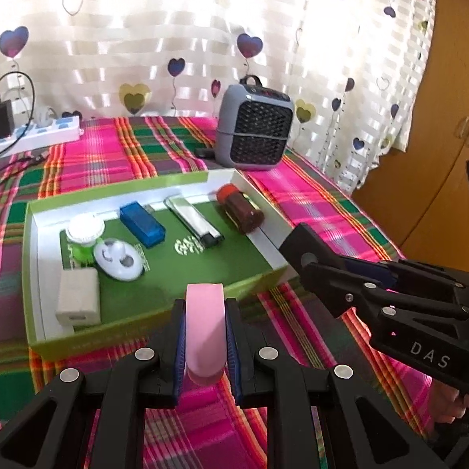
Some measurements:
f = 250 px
**Question:** If you reflected this image in a mirror held along its side edge, would the reflection show the white cap at x=86, y=228 to the left or right of the brown bottle at x=241, y=211?
A. right
B. left
**Answer:** A

**Question:** If the camera photo were rotated 360 degrees, which side of the brown bottle at x=241, y=211 would the white cap at x=86, y=228 appear on: right or left?
A. left
B. right
**Answer:** A

